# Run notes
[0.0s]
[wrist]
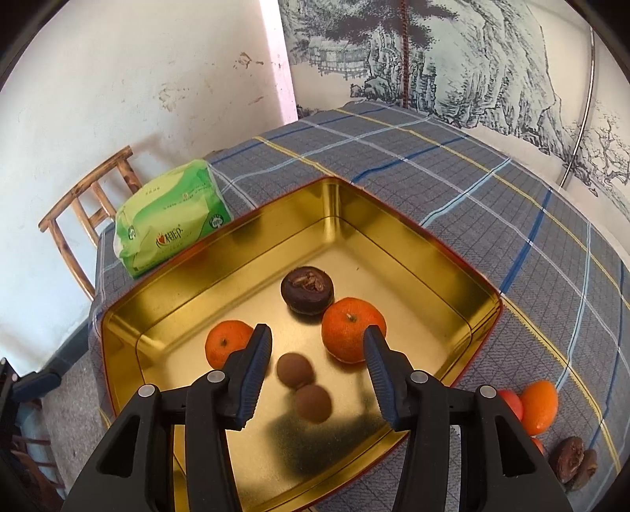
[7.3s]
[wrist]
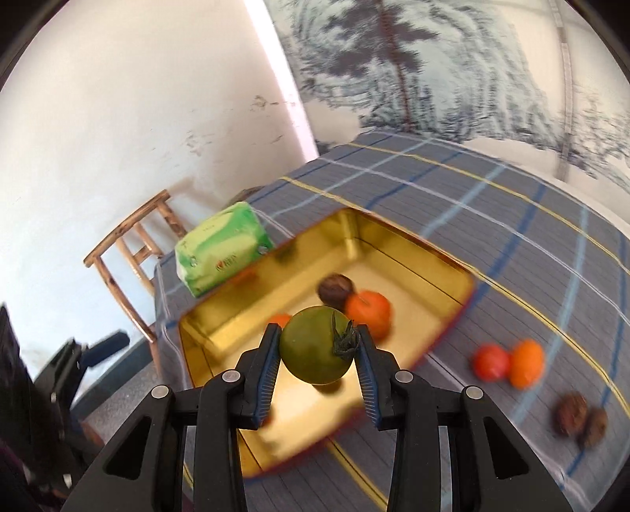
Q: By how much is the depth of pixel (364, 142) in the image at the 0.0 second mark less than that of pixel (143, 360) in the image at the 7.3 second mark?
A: 65.1 cm
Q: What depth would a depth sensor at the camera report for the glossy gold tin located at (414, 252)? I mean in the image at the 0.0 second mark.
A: 17.3 cm
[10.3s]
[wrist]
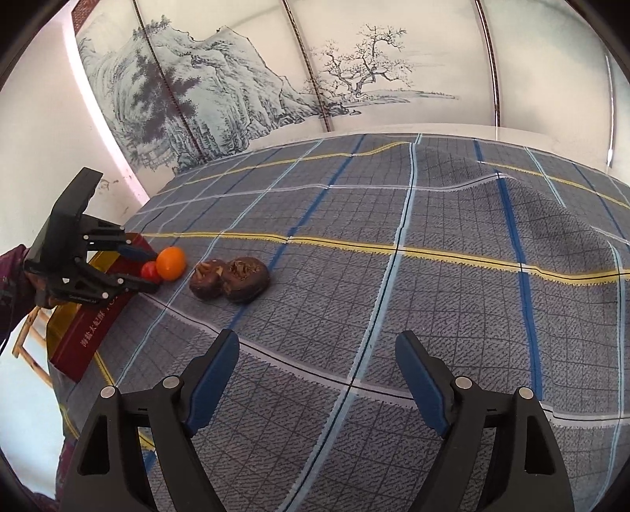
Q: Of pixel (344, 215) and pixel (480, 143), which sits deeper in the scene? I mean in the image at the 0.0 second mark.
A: pixel (480, 143)
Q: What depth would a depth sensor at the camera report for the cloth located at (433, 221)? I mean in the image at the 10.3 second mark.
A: 19.9 cm
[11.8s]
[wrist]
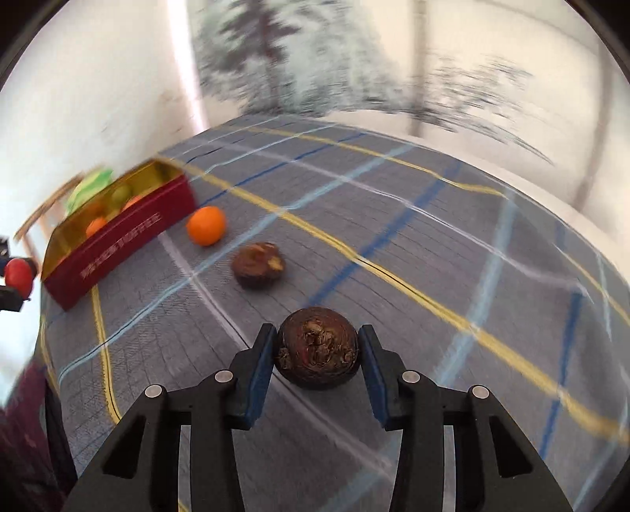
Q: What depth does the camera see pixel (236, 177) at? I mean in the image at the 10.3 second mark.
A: 44.8 cm
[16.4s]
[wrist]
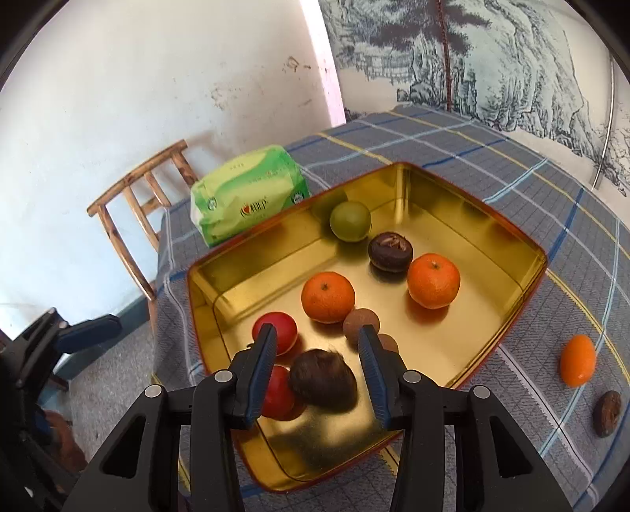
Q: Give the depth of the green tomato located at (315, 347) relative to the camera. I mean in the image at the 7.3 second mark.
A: 9.9 cm
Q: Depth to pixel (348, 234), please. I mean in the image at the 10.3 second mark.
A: 21.7 cm
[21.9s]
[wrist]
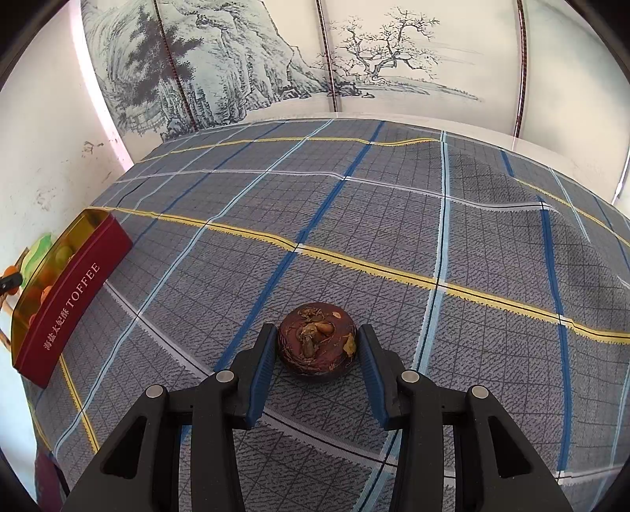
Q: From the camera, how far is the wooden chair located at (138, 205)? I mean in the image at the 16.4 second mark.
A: 61.3 cm
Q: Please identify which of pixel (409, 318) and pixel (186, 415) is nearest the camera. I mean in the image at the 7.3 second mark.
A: pixel (186, 415)
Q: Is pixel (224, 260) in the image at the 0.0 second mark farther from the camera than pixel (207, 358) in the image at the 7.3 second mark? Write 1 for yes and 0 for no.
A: 0
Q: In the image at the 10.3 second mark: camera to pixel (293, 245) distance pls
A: 22.7 cm
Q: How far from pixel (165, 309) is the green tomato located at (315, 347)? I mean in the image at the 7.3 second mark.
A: 31.1 cm
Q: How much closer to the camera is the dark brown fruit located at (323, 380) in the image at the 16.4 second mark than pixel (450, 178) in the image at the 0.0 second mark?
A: 16.5 cm
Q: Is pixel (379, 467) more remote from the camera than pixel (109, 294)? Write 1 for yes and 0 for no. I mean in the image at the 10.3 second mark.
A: 0
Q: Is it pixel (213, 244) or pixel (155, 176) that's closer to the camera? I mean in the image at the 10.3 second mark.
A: pixel (213, 244)
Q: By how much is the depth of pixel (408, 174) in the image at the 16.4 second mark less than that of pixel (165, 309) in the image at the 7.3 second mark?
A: 8.8 cm
